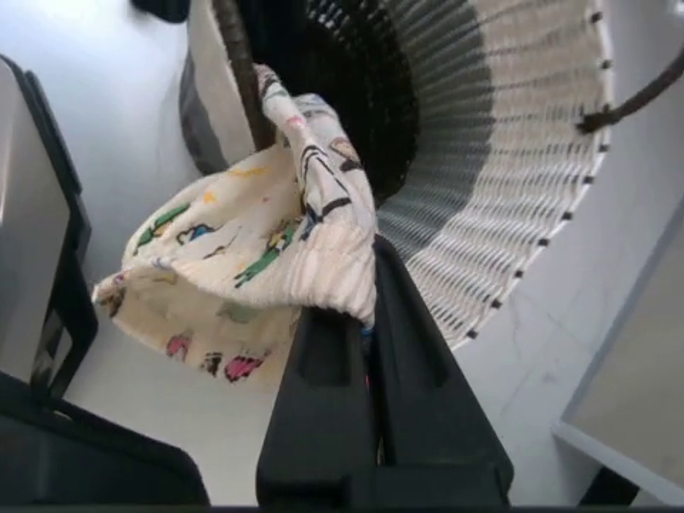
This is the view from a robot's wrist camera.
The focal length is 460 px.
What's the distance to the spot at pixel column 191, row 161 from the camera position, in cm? 72.0 cm
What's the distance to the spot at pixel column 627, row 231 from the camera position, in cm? 109.6 cm
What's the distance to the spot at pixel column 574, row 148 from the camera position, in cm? 45.4 cm
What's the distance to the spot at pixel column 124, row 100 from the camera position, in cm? 67.1 cm
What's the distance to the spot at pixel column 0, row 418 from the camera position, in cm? 23.3 cm
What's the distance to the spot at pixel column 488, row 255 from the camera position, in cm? 47.6 cm
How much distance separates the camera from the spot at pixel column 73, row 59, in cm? 63.7 cm
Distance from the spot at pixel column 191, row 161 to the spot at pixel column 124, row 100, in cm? 13.1 cm
